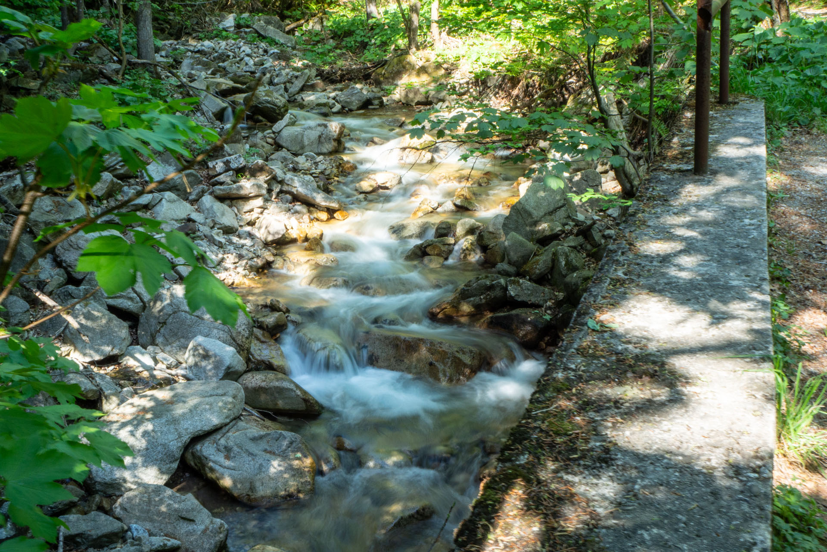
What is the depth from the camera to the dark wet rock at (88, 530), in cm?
290.0
